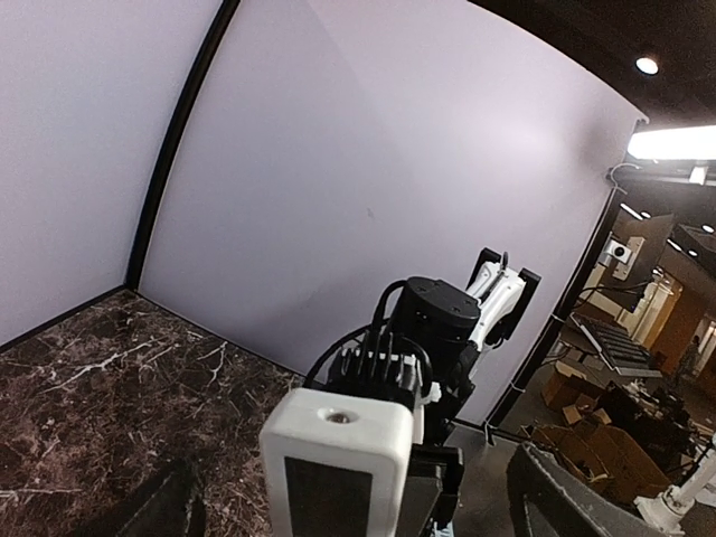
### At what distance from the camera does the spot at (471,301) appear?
0.283 meters

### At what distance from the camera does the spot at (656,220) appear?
0.668 meters

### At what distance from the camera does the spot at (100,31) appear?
0.444 meters

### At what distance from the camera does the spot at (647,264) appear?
0.663 meters

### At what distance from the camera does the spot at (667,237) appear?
0.616 meters

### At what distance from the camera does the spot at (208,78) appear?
0.786 meters

